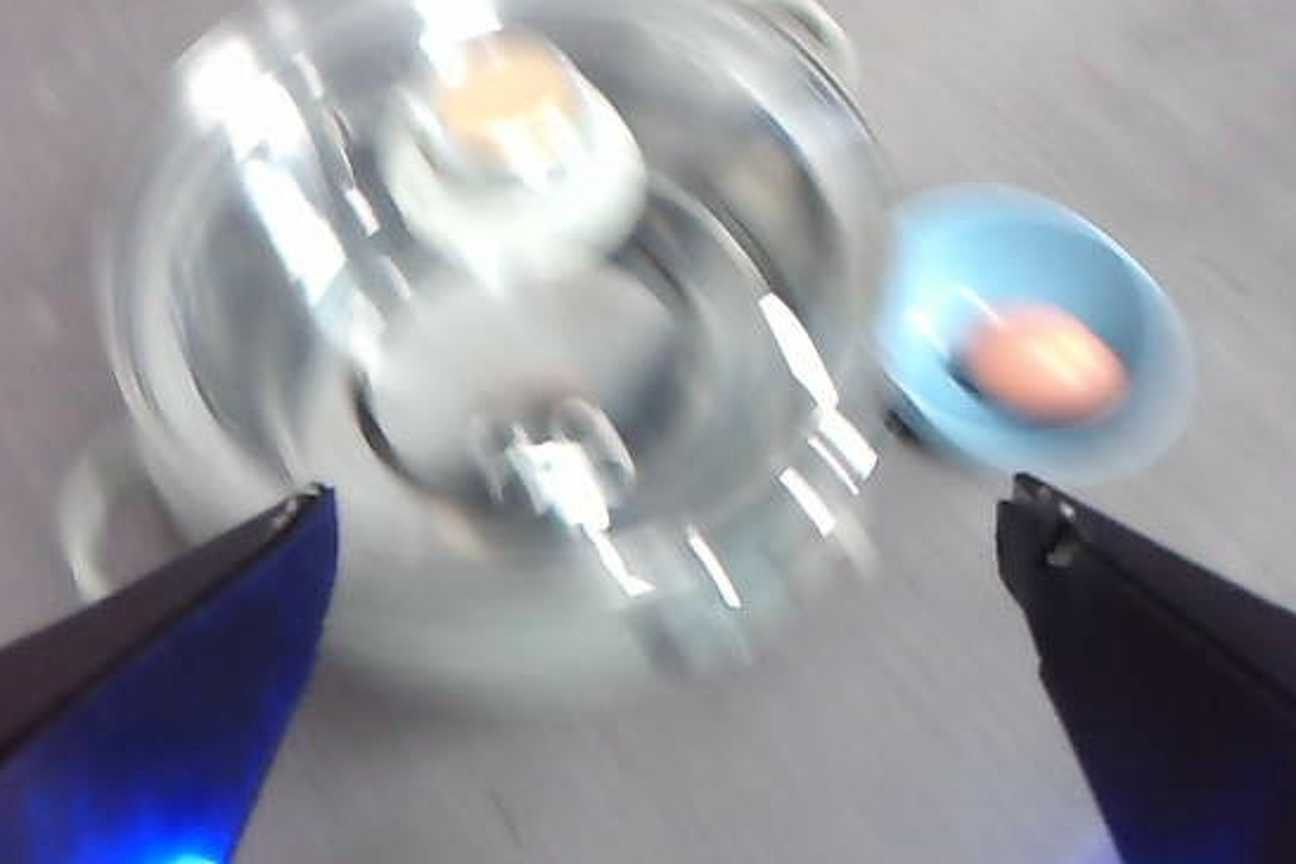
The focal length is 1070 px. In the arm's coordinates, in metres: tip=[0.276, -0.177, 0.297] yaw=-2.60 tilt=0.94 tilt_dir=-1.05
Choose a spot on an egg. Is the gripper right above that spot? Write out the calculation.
Egg: pixel (1031, 356)
Spot straight below the gripper: (651, 836)
Offset right in the picture ≈ 0.150 m
Offset up in the picture ≈ 0.166 m
Picture right, in the arm's axes = (cos(yaw), sin(yaw)) = (cos(-2.60), sin(-2.60)) = (-0.857, -0.516)
Picture up, in the arm's axes = (-sin(yaw), cos(yaw)) = (0.516, -0.857)
Move = offset right × picture right + offset up × picture up = 0.150 × (-0.857, -0.516) + 0.166 × (0.516, -0.857) = (-0.043, -0.220) m
Target = tip + move = (0.276, -0.177) + (-0.043, -0.220) = (0.233, -0.397) m
Distance to move = √((-0.043)² + (-0.220)²) = 0.224 m
Lined up (within 0.02 m)? 0.224 ≥ 0.02, so no
